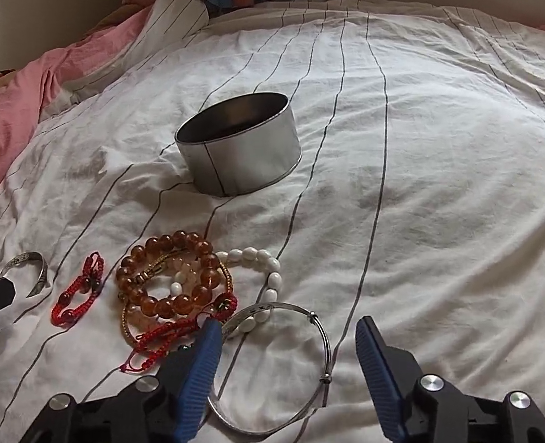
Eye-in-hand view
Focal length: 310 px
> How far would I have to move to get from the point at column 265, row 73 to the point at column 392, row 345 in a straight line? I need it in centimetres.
44.0
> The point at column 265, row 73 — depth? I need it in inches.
17.8
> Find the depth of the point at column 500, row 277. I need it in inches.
5.4
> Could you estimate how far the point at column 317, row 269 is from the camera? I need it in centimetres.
17.6
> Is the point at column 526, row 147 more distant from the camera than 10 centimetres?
Yes.
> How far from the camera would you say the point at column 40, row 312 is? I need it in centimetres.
17.0
